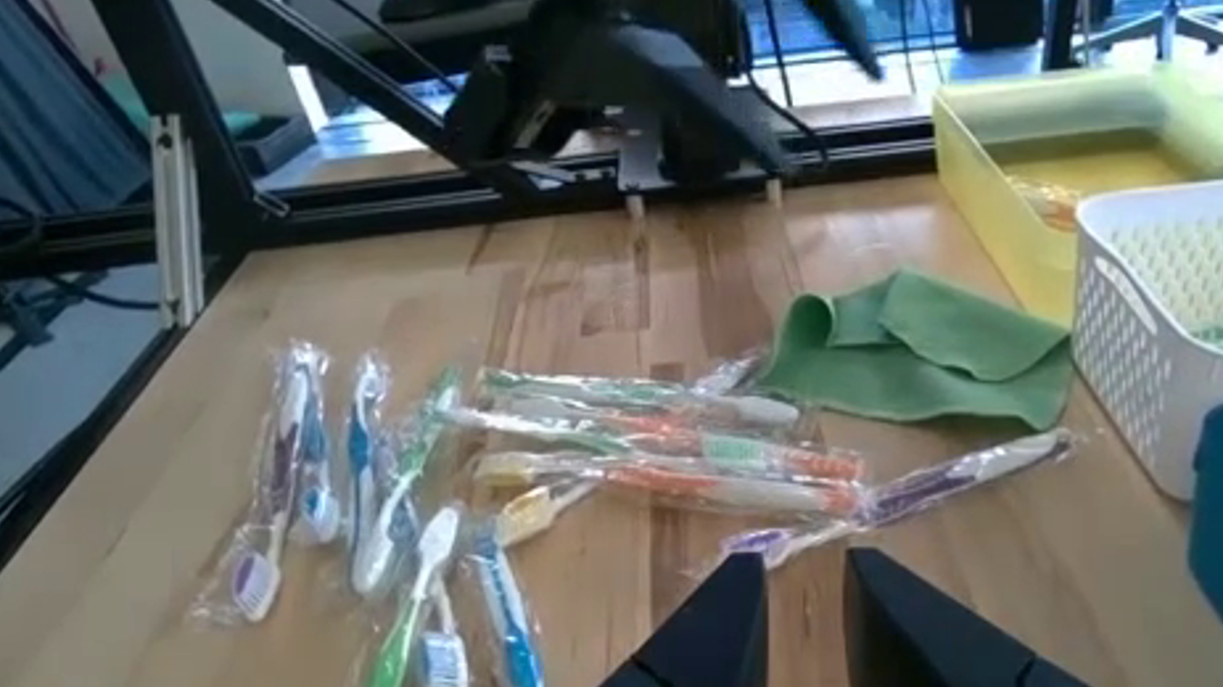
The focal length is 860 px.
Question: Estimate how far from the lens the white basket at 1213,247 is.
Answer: 44.0 cm.

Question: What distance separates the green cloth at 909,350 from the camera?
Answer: 47.0 cm.

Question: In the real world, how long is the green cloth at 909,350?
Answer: 15.5 cm.

